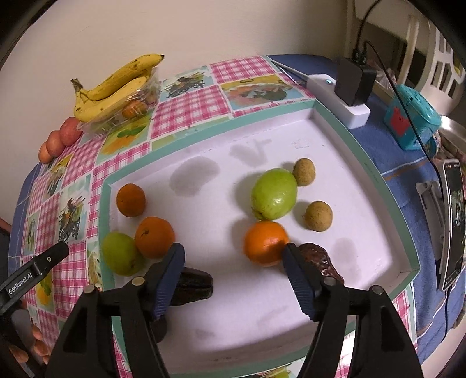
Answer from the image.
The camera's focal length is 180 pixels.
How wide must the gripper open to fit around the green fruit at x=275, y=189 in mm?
37
